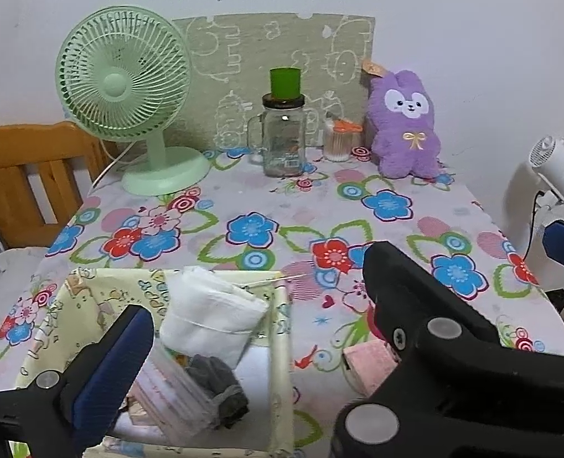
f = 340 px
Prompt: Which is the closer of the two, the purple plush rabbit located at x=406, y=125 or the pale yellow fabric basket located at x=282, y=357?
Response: The pale yellow fabric basket

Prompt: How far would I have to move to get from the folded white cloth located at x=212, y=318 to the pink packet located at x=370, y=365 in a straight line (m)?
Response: Roughly 0.153 meters

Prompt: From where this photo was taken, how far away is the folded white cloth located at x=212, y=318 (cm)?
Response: Roughly 25.5 centimeters

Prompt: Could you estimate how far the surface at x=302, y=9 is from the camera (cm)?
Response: Roughly 55.0 centimeters

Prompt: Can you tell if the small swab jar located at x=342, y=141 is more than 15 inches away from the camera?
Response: Yes

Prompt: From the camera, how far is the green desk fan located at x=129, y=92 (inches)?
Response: Roughly 16.3 inches

